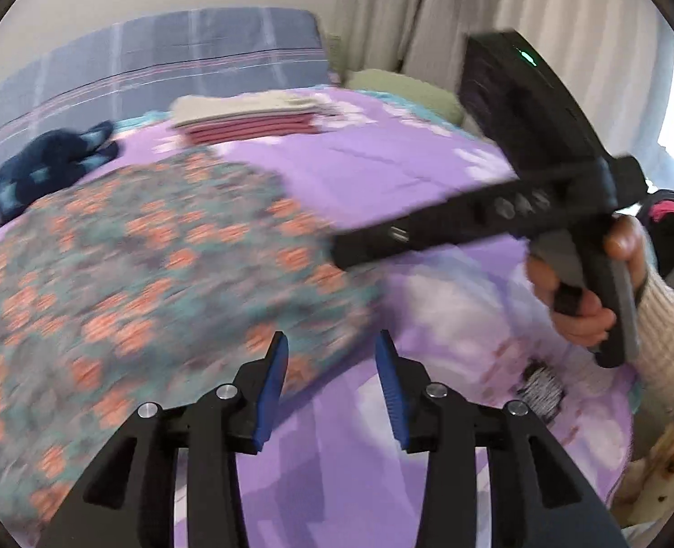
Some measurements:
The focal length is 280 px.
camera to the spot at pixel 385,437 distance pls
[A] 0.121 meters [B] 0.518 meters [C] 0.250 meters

[A]

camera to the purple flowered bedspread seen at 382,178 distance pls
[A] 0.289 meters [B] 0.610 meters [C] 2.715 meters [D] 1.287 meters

[A]

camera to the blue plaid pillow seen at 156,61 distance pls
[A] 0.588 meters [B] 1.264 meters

[A]

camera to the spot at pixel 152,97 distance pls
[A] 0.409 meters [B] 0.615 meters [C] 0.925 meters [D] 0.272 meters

[B]

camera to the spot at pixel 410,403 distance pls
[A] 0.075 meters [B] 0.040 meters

[A]

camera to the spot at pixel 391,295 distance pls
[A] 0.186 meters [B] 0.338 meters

[A]

